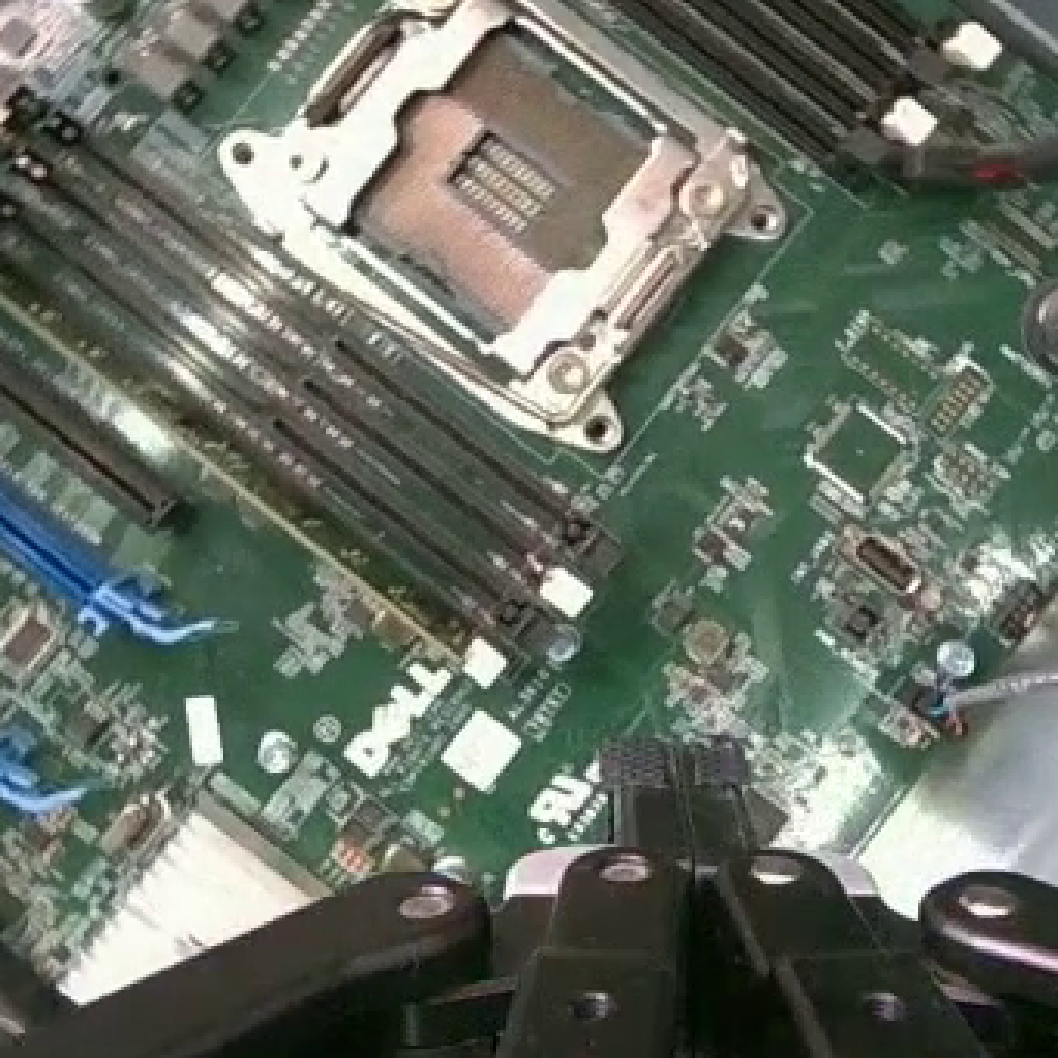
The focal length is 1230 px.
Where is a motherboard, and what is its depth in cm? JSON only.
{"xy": [299, 336], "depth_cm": 25.3}
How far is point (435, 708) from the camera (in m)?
0.251
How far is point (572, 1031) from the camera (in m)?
0.080
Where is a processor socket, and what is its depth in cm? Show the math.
Location: (491, 181)
Opposite edges: (337, 61), (663, 308)
Apparent span = √((663 − 337)² + (308 − 61)²) = 409 px
Physical span ≈ 8.5 cm
Depth = focal length × physical span ÷ apparent span = 1230 × 8.5 ÷ 409 = 25.6 cm
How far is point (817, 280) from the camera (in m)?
0.257
